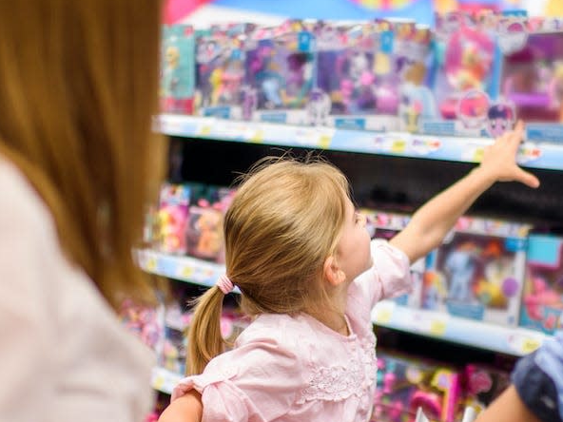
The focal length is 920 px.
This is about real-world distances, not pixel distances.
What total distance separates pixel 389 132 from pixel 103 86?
5.34ft

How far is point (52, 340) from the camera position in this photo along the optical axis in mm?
654

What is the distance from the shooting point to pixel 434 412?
2.39m

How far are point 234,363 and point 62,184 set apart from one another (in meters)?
0.77

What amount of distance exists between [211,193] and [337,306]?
4.48ft

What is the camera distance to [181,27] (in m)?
3.12

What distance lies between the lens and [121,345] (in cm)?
76

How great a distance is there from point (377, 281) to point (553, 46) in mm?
741

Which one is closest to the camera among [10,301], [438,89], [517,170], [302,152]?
[10,301]

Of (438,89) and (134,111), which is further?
(438,89)

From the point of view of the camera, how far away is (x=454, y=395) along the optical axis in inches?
93.2

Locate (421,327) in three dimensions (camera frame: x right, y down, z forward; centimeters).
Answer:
(34, 28, 221)

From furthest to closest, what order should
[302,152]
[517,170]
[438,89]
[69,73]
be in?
[302,152]
[438,89]
[517,170]
[69,73]

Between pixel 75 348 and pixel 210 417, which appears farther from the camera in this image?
pixel 210 417

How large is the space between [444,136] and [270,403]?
96 centimetres

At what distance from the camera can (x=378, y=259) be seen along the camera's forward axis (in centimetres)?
184

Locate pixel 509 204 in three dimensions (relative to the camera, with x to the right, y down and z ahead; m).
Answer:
(0.64, -0.02, 2.57)

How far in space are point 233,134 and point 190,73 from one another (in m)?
0.50

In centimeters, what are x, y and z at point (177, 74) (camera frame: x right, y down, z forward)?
(-34, -45, 307)

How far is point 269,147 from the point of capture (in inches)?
122

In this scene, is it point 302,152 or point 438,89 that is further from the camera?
point 302,152

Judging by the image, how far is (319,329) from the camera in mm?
1588

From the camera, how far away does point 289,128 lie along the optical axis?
2500 mm
